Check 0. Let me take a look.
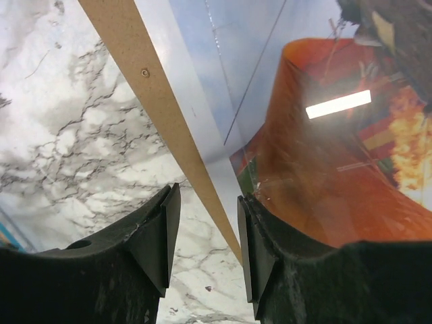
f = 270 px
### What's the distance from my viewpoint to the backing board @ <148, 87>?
156 millimetres

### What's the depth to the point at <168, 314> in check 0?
338 millimetres

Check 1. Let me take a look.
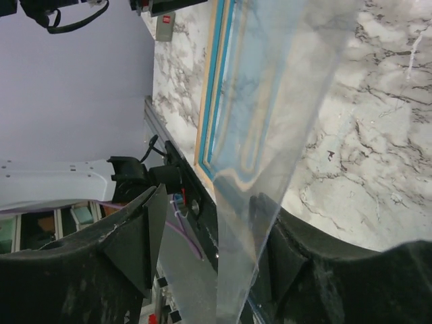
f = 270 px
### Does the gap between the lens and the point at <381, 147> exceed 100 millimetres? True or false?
true

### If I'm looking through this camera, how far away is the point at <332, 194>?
237 millimetres

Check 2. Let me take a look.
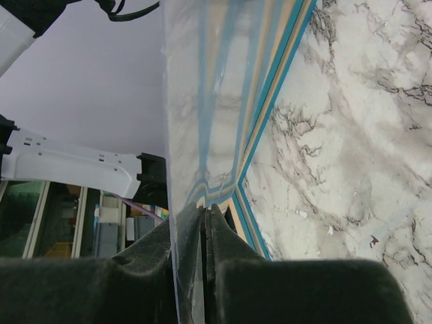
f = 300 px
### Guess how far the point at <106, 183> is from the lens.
478 millimetres

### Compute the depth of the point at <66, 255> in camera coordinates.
2287 millimetres

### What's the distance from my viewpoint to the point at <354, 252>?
232 millimetres

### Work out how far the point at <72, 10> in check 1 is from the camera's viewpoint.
538 millimetres

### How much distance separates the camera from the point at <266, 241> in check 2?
365 millimetres

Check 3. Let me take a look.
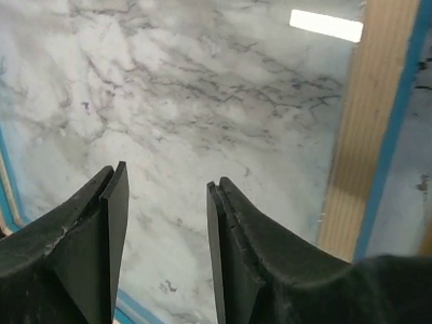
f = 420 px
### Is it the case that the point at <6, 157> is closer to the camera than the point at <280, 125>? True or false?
false

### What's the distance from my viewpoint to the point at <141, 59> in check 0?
147 millimetres

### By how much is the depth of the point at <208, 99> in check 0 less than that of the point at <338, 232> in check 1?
84 millimetres

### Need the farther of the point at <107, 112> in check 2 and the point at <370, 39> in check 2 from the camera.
the point at <107, 112> in check 2

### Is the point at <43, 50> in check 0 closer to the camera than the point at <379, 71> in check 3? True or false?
false

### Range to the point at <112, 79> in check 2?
689 millimetres

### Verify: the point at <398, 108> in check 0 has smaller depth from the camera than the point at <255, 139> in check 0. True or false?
true

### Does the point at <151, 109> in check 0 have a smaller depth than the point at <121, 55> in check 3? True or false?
true

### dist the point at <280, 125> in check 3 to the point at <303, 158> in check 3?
17 millimetres

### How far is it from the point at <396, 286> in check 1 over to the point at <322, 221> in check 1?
231 millimetres

